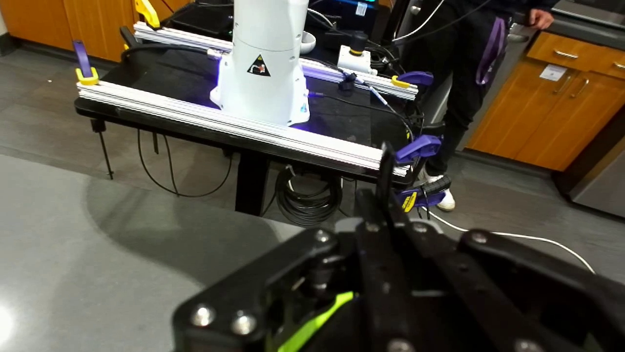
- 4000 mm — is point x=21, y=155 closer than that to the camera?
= yes
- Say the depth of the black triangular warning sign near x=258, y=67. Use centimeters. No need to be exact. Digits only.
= 56
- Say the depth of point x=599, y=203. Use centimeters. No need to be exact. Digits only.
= 221
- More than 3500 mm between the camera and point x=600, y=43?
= no
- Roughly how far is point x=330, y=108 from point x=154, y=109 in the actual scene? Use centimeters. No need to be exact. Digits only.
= 32
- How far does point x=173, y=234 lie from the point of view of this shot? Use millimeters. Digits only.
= 354
